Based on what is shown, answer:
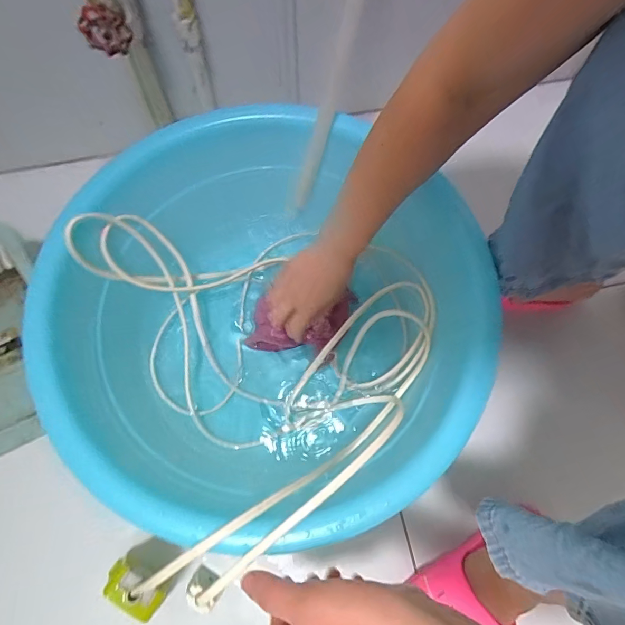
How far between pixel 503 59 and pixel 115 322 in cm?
44.5

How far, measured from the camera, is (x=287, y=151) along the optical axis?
0.488 m

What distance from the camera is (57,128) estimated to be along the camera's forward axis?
1.953 ft

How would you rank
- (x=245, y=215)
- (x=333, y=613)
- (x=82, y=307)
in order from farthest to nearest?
(x=245, y=215) → (x=82, y=307) → (x=333, y=613)

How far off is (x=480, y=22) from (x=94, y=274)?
41.3cm

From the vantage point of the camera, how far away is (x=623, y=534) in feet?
0.875

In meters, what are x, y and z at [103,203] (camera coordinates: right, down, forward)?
(-0.233, -0.121, 0.432)

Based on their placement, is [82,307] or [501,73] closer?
[501,73]

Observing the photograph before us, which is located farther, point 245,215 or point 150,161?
point 245,215

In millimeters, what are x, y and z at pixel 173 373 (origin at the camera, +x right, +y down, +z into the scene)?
(-184, 82, 514)

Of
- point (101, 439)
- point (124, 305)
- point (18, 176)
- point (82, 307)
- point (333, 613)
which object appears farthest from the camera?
point (18, 176)

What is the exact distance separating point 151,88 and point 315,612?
0.609 m

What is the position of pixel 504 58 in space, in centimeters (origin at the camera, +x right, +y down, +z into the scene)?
(13.1, -17.3, 26.4)

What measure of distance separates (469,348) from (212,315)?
0.344 metres

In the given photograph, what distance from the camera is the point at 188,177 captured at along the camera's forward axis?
0.479 m

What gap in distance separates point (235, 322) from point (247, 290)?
0.174ft

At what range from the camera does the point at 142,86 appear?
504 mm

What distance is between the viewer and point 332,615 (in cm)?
23.6

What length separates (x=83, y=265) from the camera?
0.409m

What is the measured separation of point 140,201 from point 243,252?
0.558ft

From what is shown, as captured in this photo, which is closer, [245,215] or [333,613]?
[333,613]

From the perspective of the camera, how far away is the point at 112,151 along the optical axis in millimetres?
659

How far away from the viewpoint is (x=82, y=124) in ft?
1.953
